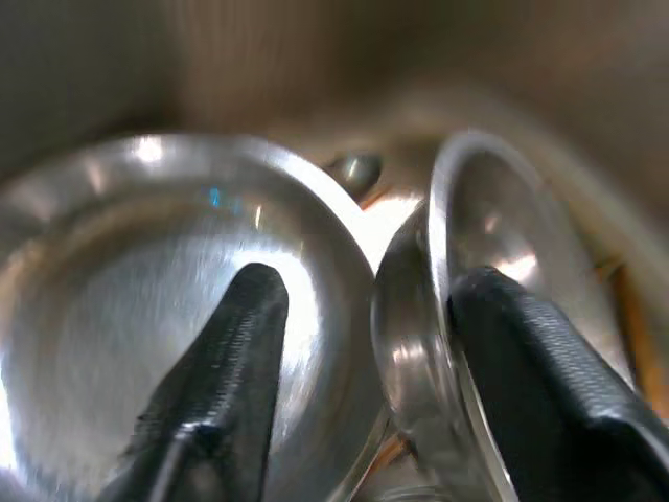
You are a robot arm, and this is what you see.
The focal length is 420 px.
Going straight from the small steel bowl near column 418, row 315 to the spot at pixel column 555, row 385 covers 4 centimetres.
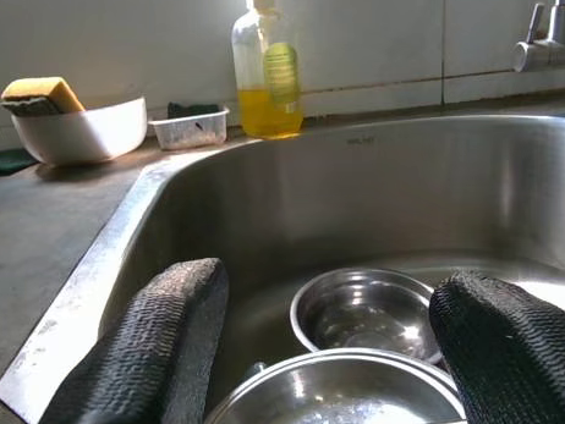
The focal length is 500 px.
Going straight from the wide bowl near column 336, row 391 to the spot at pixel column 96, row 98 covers 44 centimetres.
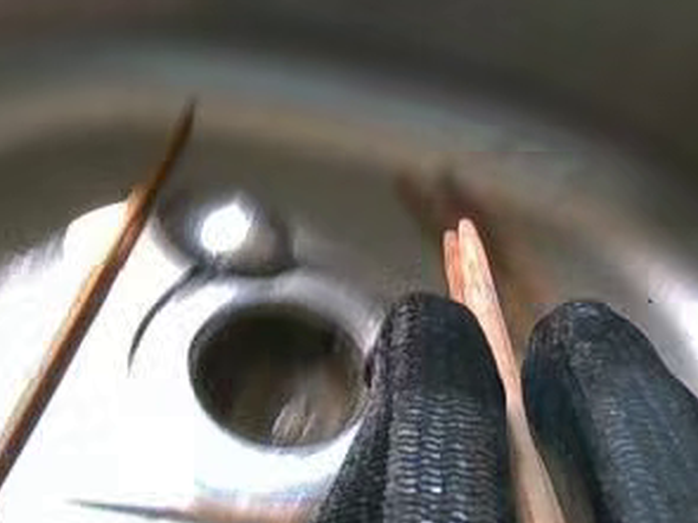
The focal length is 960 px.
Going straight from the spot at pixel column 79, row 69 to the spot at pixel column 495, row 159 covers 17 centimetres.
